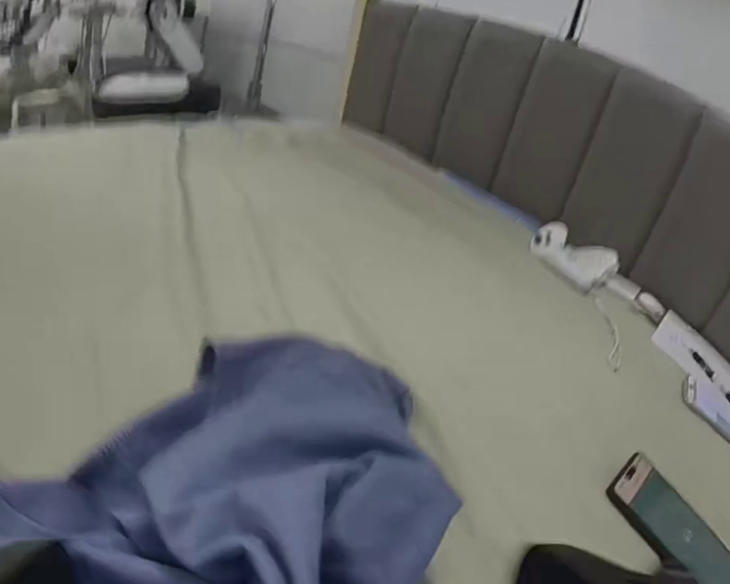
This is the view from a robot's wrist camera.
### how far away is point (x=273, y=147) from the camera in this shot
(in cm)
77.8

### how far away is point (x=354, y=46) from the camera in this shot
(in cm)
105.1

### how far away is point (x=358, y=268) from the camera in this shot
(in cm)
45.1

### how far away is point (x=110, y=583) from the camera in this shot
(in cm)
10.9

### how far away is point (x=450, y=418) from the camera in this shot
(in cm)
30.5

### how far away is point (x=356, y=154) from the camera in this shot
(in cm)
86.3

